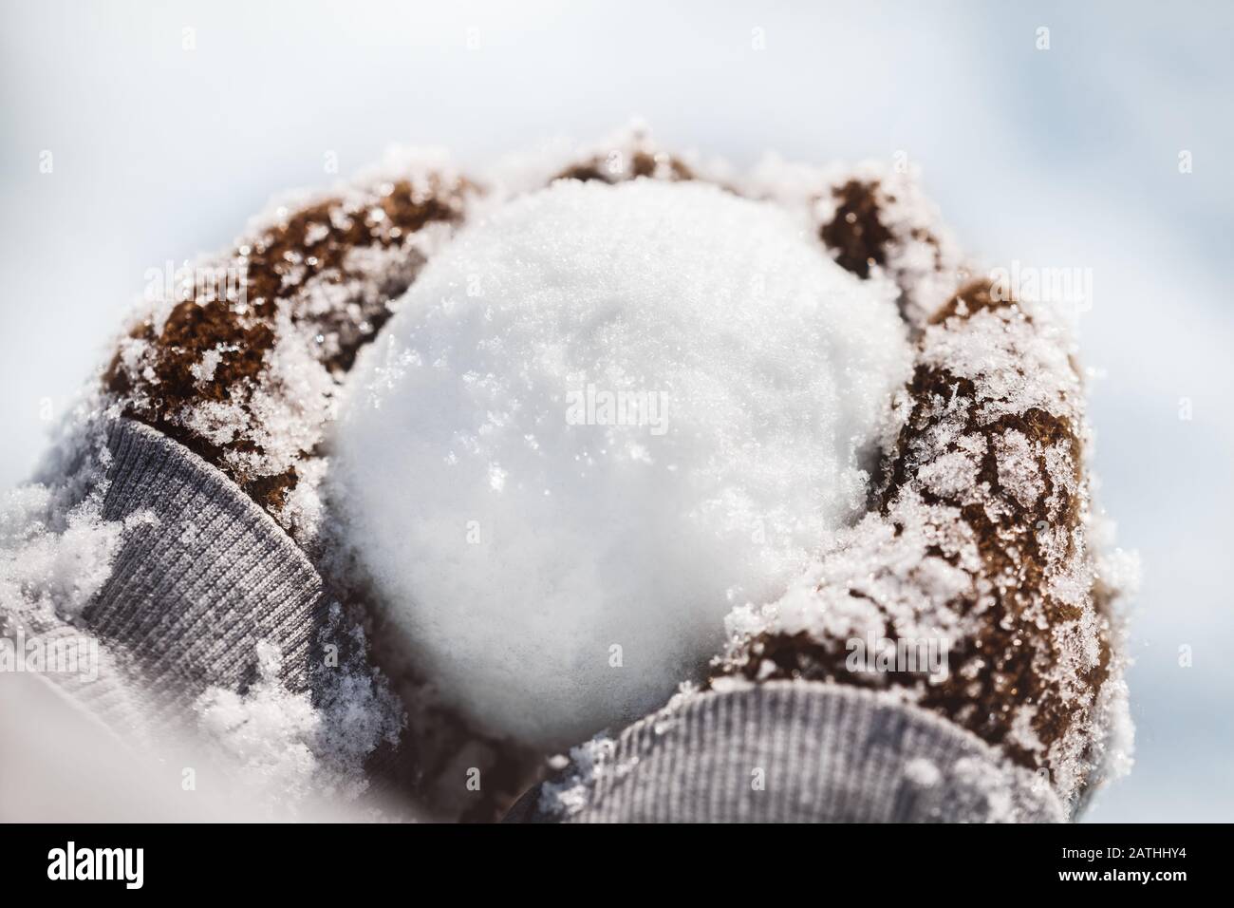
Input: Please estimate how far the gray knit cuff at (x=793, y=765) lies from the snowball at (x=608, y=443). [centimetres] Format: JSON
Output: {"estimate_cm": 5.3}
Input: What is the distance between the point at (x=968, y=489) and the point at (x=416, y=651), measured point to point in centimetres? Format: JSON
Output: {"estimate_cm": 9.0}
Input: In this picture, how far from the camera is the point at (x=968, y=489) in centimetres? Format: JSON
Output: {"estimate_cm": 18.6}
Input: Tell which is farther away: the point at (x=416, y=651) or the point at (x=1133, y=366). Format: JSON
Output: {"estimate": "point at (x=1133, y=366)"}
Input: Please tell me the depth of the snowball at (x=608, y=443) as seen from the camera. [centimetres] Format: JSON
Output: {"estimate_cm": 18.6}
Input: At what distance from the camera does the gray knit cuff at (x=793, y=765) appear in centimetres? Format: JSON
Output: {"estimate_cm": 16.9}
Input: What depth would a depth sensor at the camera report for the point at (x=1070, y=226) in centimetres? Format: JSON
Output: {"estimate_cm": 25.5}
